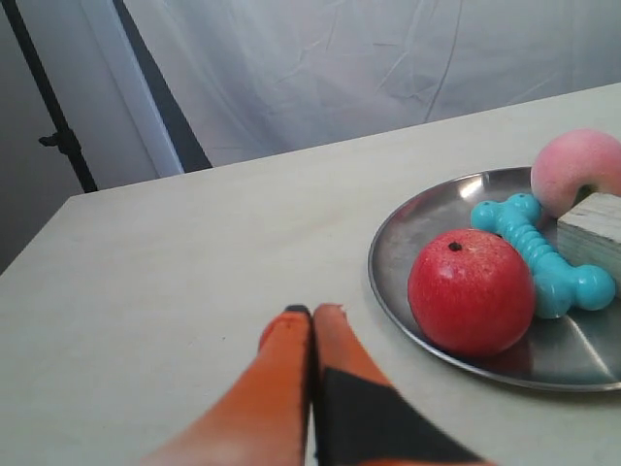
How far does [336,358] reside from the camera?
8.9 centimetres

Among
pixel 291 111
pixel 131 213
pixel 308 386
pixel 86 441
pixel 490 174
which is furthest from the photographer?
pixel 291 111

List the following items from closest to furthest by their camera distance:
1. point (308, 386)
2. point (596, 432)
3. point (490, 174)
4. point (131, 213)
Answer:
point (308, 386) < point (596, 432) < point (490, 174) < point (131, 213)

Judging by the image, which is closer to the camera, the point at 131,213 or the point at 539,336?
the point at 539,336

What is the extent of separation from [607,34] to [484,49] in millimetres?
180

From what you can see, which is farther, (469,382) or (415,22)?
(415,22)

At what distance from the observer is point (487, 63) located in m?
0.781

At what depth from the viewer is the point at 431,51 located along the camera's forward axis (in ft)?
2.549

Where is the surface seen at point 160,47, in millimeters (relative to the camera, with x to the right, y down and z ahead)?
(-246, -273, 799)

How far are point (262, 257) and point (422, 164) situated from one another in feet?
0.767

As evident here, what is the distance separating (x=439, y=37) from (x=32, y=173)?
0.804 metres

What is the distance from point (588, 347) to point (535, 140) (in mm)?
320

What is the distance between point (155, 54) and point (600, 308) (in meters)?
0.738

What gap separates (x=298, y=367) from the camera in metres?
0.086

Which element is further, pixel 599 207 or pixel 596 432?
pixel 599 207

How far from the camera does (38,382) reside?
41.1 cm

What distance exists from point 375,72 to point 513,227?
472mm

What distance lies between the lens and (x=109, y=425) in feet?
1.157

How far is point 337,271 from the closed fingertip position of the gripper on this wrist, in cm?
32.4

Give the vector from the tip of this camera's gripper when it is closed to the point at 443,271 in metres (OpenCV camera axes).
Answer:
(0.085, 0.006, 0.187)

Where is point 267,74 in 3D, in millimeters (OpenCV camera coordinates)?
(-71, -233, 813)

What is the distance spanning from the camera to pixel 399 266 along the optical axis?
0.412 meters

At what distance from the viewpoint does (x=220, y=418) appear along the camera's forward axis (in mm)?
69

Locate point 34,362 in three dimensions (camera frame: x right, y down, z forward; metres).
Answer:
(-0.248, 0.136, 0.436)

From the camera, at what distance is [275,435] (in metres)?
0.065

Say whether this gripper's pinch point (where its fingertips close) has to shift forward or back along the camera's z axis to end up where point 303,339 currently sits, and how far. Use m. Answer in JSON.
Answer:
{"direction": "back", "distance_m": 0.023}

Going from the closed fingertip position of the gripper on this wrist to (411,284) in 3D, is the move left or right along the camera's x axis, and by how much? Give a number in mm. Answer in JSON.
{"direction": "right", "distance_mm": 69}
